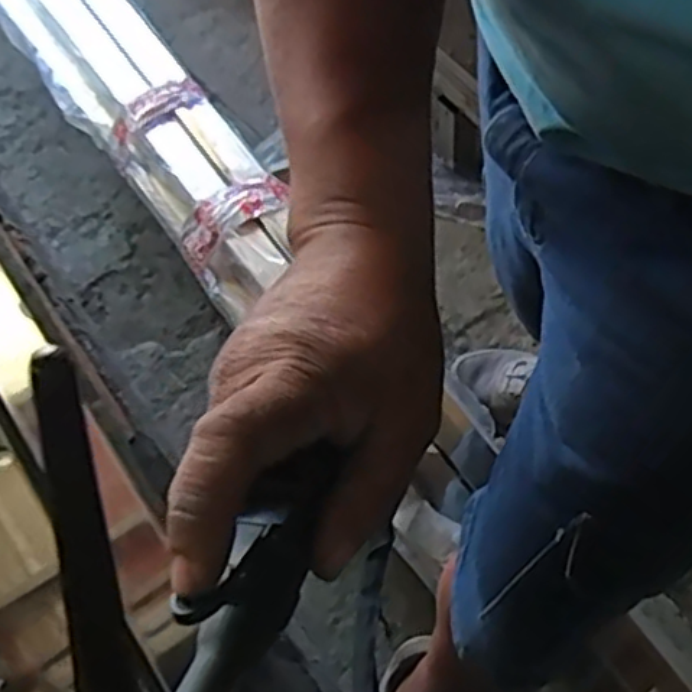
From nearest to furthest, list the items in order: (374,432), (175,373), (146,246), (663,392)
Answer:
1. (374,432)
2. (663,392)
3. (175,373)
4. (146,246)

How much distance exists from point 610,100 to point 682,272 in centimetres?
11.7

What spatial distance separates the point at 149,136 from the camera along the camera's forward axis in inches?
46.81

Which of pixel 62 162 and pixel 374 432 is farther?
pixel 62 162

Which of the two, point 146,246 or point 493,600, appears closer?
point 493,600

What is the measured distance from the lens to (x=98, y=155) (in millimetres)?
1410

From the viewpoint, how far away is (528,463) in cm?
50.6

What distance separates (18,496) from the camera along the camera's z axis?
31.1 cm

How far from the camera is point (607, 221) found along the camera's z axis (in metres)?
0.434

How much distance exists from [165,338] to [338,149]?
37.97 inches

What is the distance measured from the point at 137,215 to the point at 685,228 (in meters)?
1.074

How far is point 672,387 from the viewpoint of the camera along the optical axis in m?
0.422

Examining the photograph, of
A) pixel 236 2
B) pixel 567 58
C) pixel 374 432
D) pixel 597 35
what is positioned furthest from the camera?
pixel 236 2

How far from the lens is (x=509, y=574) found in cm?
52.2

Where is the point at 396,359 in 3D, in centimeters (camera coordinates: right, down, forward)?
(1.8, 0.5, 28.2)

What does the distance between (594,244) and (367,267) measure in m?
0.191

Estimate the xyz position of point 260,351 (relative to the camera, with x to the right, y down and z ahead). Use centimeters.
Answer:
(-2.7, 0.2, 27.8)

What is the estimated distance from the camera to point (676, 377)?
0.419 m

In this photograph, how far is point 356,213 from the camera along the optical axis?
31.0 centimetres

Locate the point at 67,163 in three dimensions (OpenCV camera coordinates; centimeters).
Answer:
(-43.3, -28.2, 141.1)

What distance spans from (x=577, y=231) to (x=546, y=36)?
12.0 centimetres

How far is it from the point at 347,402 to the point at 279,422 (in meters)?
0.030

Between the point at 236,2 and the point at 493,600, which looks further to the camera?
the point at 236,2
